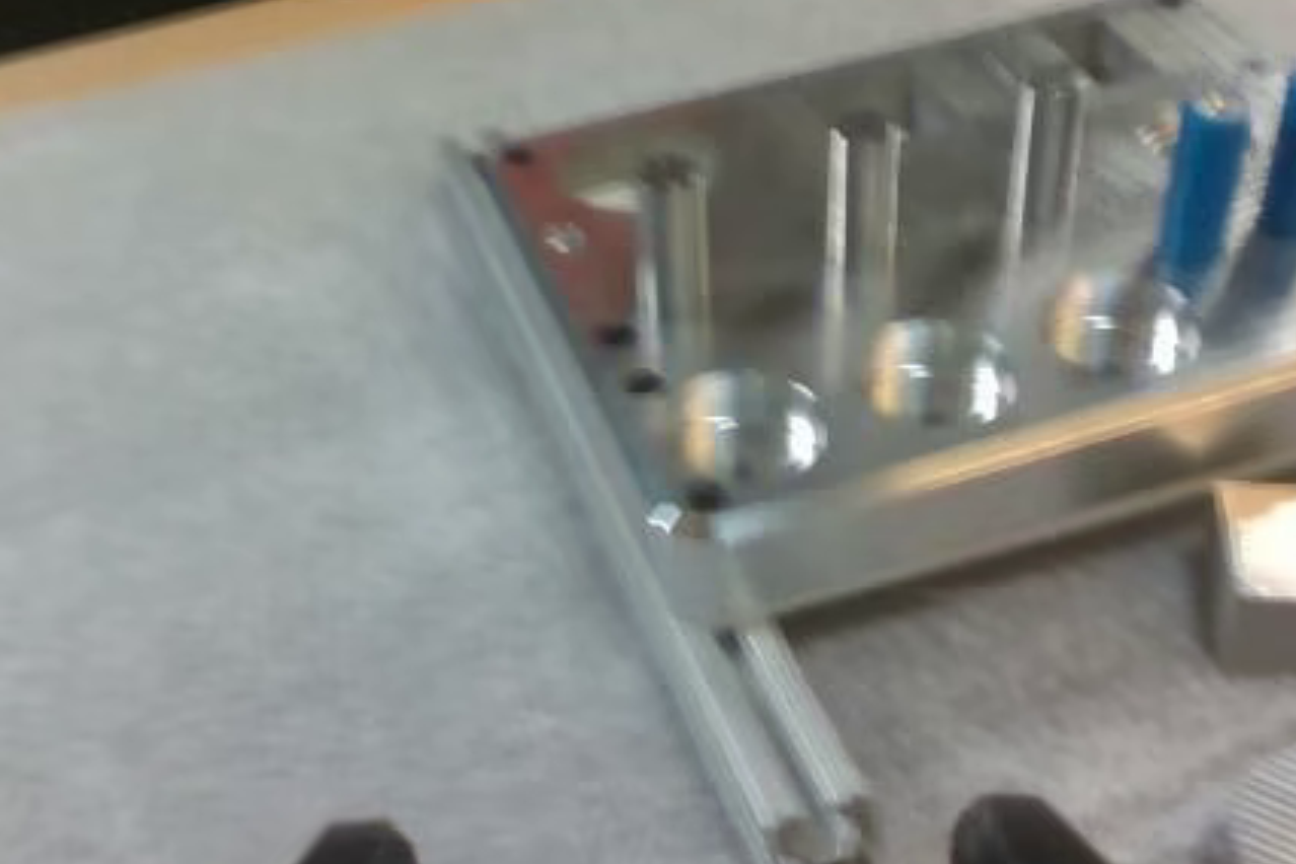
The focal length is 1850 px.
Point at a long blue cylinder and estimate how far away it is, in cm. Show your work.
Position in the image: (1215, 129)
Edges: (1185, 280), (1221, 95)
Span in pixels = √((1221 − 1185)² + (280 − 95)²) = 188 px
Actual span ≈ 5.1 cm
Distance = focal length × actual span / span in pixels = 1850 × 5.1 / 188 = 50.2 cm
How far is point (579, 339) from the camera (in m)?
0.494
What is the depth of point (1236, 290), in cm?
48.8
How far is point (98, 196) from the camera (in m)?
0.666
